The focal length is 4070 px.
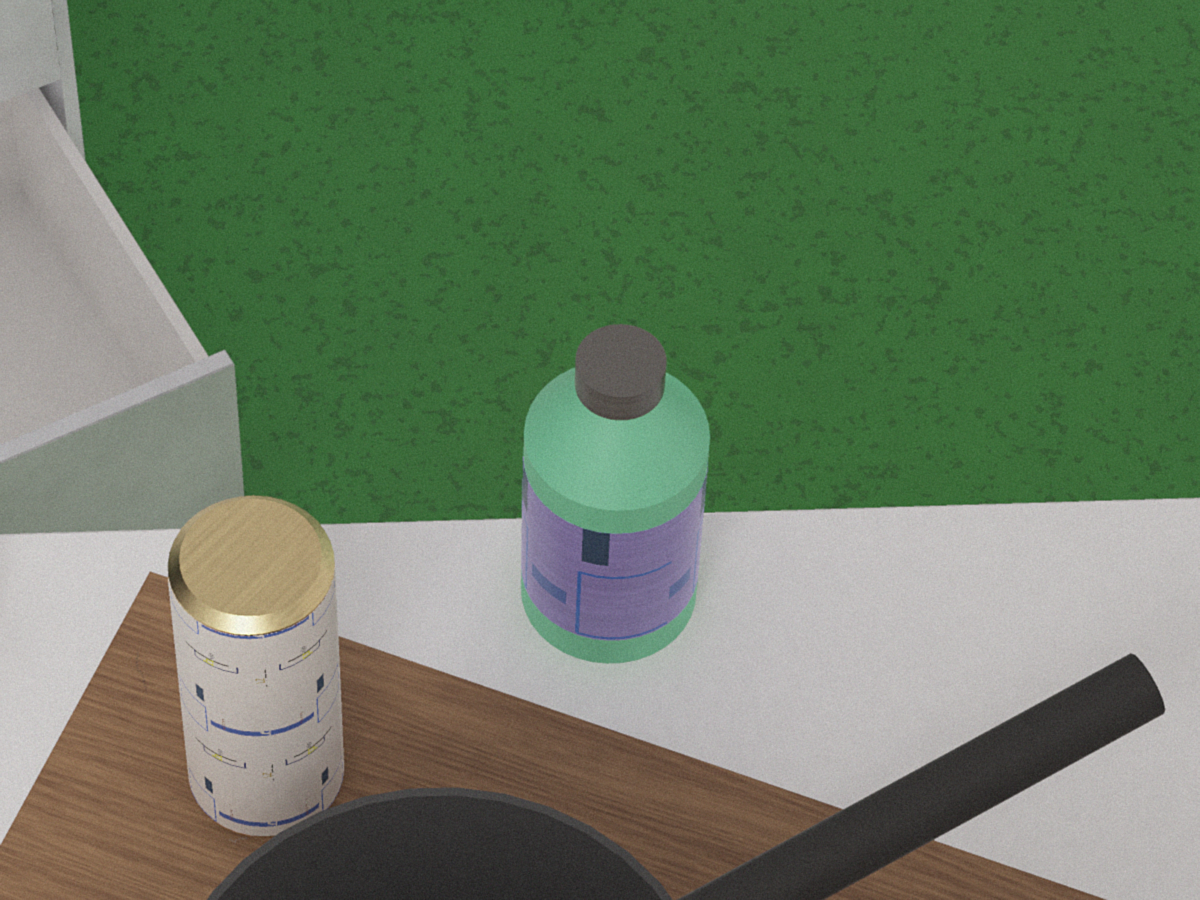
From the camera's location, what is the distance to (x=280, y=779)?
4.424 feet

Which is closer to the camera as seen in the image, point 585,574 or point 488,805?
point 488,805

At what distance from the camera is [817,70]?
263.9cm

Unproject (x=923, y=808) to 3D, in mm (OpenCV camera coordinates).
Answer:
(101, 112, 1270)

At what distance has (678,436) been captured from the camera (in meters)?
1.35

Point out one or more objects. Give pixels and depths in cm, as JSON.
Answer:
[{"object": "can", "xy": [258, 663], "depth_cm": 128.9}]

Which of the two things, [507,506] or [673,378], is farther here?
[507,506]

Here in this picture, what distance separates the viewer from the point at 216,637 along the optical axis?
1.28 meters

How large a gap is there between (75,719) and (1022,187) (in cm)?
129.0

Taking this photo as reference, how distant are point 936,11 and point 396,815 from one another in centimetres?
146.8

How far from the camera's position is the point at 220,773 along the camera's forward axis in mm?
1349

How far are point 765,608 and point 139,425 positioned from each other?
0.90m

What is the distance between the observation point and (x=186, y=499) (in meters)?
2.36

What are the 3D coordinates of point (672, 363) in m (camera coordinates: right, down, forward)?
(0.045, -0.053, 2.498)

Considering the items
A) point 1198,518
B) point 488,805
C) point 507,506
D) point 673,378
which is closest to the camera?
point 488,805

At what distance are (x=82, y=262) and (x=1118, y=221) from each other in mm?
651

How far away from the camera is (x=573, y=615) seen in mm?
1407

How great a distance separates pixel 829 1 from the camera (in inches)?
105.30
